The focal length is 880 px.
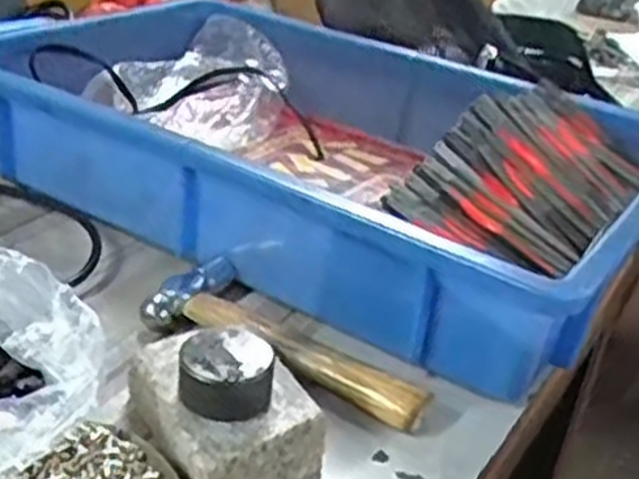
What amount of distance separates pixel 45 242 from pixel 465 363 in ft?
0.84

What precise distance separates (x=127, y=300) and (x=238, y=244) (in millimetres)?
66

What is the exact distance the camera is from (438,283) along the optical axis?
408 mm

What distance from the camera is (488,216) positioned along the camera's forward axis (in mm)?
480

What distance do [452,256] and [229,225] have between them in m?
0.13

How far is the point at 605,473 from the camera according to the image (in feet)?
4.51

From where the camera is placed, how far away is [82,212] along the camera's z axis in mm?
532

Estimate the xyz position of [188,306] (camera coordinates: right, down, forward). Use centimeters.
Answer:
(-6.7, 3.4, 44.6)

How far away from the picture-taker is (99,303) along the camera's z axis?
464 millimetres

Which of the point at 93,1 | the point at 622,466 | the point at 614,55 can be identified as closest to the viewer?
the point at 93,1

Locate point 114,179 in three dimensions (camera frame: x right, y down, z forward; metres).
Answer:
(-0.118, -0.035, 0.504)

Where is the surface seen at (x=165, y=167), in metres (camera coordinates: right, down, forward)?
(-0.083, -0.039, 0.473)

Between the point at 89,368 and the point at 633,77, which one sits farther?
the point at 633,77

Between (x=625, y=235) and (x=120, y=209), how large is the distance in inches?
10.98

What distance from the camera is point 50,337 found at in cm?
35.7

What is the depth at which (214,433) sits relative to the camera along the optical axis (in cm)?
33.6

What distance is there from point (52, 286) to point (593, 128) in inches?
15.39

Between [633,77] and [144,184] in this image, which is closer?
[144,184]

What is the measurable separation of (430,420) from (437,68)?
34.3 centimetres

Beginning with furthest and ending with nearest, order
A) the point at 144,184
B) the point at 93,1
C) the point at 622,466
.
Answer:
the point at 622,466
the point at 93,1
the point at 144,184

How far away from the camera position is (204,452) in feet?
1.08

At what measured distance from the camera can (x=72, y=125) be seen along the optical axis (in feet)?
1.66
